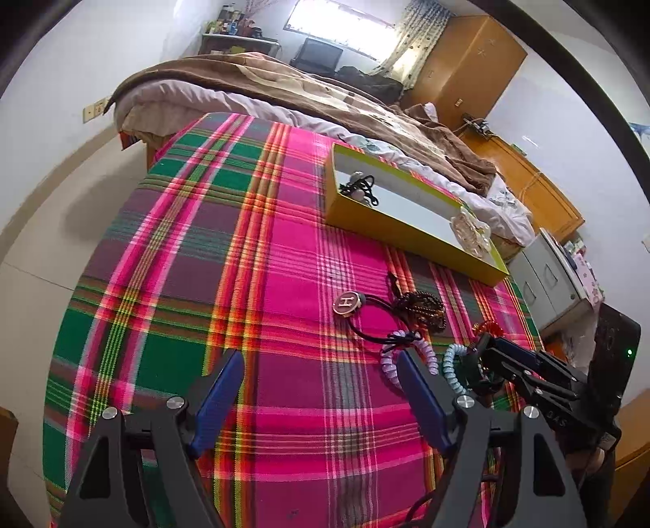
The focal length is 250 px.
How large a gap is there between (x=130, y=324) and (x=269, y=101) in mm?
733

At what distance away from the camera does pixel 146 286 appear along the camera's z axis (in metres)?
0.129

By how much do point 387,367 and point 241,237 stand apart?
0.143m

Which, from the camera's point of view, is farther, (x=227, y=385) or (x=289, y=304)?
(x=289, y=304)

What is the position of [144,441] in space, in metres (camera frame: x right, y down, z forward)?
(-0.058, 0.051, 0.053)

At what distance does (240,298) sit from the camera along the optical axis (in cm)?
15.4

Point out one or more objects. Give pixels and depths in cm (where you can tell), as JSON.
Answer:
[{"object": "yellow tray", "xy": [390, 230], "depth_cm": 23.6}, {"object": "drawer cabinet", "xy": [553, 280]}, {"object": "dark beads", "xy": [423, 309], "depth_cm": 20.3}]

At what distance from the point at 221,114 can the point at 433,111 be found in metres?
2.121

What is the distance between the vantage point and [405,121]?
1.548 meters

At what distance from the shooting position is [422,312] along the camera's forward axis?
0.199 m

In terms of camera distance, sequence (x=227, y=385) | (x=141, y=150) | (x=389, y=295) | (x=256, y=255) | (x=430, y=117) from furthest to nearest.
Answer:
1. (x=430, y=117)
2. (x=141, y=150)
3. (x=389, y=295)
4. (x=256, y=255)
5. (x=227, y=385)

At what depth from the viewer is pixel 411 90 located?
197.2cm

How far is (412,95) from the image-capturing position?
194.6 centimetres

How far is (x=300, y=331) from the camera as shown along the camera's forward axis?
0.157m

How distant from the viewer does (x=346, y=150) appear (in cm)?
31.0

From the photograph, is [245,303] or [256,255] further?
[256,255]

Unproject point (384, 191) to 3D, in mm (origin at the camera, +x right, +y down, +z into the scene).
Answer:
(88, -131, 331)

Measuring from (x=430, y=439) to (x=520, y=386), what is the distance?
14.7 cm
